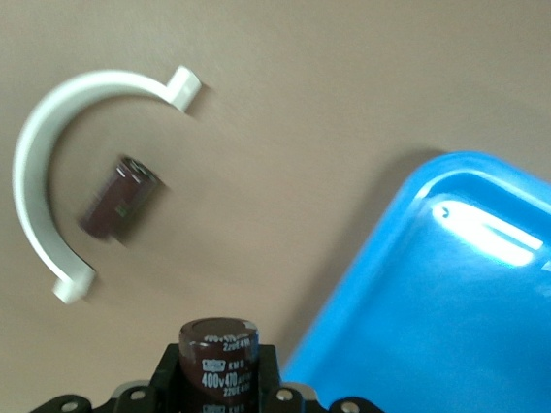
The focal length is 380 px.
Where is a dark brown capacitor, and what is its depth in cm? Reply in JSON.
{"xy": [131, 183], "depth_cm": 26.6}
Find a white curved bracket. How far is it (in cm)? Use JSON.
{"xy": [86, 89], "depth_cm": 26.8}
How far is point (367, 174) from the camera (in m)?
0.26
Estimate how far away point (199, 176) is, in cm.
28.2
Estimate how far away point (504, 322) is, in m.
0.25
